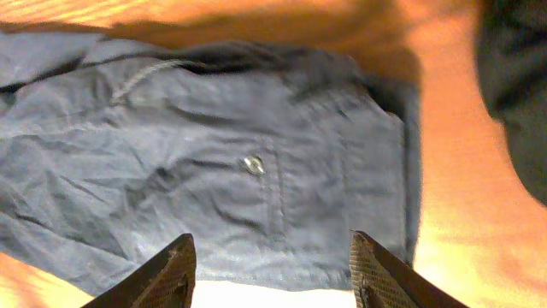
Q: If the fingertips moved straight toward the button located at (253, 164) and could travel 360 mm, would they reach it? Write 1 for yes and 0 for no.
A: 1
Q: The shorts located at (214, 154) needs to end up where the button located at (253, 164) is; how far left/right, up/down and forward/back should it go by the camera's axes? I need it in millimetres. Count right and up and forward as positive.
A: [+36, -9, -10]
